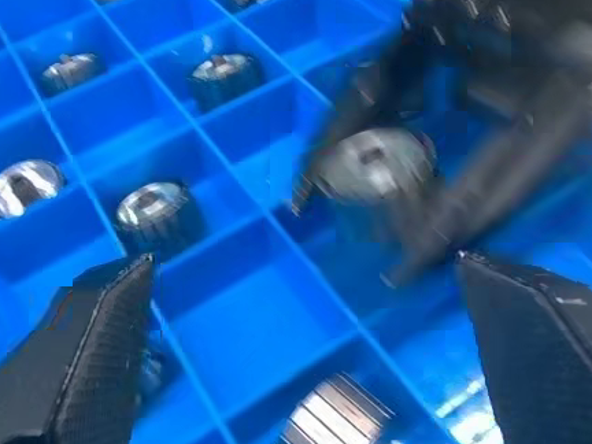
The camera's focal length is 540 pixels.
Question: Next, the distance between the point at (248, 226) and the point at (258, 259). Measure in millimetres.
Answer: Estimated: 18 mm.

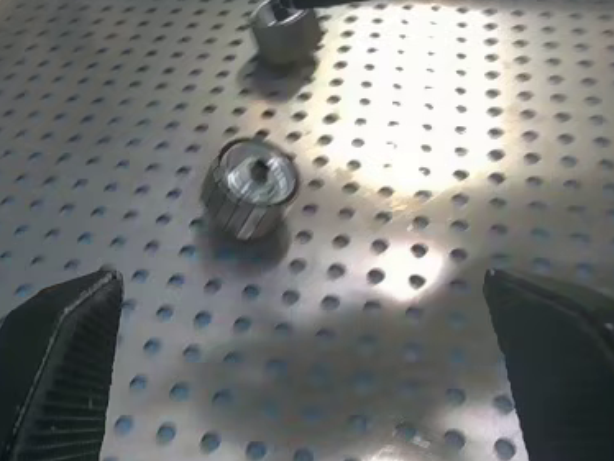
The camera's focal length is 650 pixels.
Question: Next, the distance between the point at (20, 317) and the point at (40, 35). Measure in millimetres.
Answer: Estimated: 341 mm.

